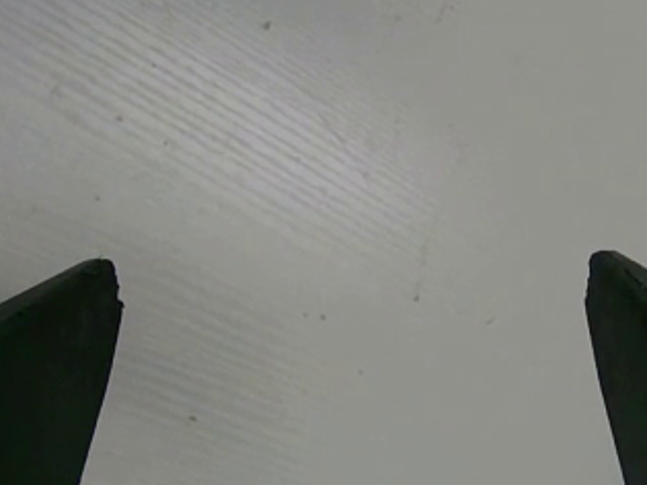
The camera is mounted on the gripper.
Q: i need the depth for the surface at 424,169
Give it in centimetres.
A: ~33.1 centimetres
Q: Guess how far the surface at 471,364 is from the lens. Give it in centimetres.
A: ~34.8 centimetres
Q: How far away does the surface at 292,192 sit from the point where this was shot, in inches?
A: ~12.3 inches
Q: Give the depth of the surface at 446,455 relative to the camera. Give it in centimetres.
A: ~34.7 centimetres
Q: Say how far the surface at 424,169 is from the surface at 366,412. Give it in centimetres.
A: ~10.0 centimetres
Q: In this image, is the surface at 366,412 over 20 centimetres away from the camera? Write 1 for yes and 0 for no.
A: 1
